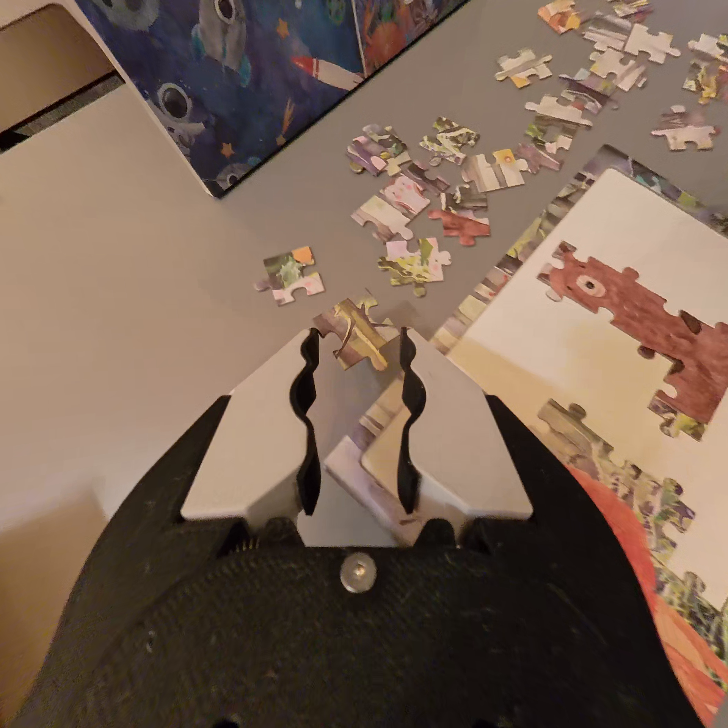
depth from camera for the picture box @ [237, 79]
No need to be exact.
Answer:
Approximately 18 centimetres.
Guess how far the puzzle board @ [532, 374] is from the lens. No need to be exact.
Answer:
Approximately 18 centimetres.
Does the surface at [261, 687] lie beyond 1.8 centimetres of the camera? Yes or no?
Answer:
Yes.
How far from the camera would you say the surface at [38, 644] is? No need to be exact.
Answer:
Approximately 15 centimetres.
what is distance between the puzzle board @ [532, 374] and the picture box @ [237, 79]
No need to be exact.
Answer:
Approximately 25 centimetres.
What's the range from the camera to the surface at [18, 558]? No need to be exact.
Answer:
Approximately 16 centimetres.
